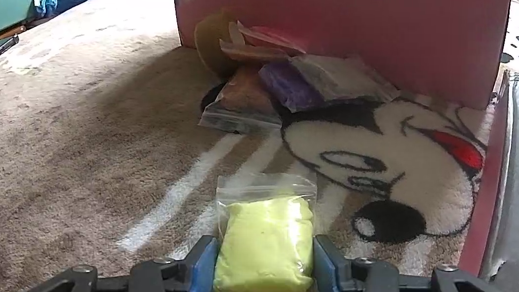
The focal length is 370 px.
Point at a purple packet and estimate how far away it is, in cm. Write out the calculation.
Pixel: (281, 76)
Endpoints: (277, 100), (303, 77)
Size in the image = √((303 − 277)² + (100 − 77)²) = 35 px
Physical size ≈ 2.2 cm
Depth = focal length × physical size / size in the image = 370 × 2.2 / 35 = 23.3 cm
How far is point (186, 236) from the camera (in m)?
0.16
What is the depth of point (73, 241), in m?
0.16
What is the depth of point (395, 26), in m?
0.23
